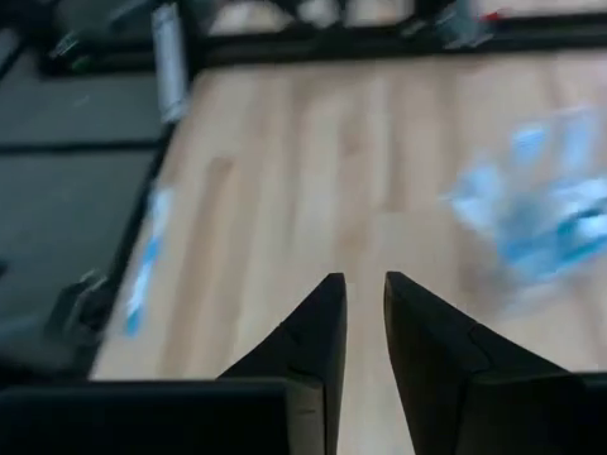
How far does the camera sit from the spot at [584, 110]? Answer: About 51.1 centimeters.
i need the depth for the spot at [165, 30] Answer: About 58.8 centimeters.
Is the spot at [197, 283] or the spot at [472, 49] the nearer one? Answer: The spot at [197, 283].
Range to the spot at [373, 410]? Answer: About 36.1 centimeters.
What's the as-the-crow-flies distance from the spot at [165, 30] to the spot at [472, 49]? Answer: About 44.6 centimeters.
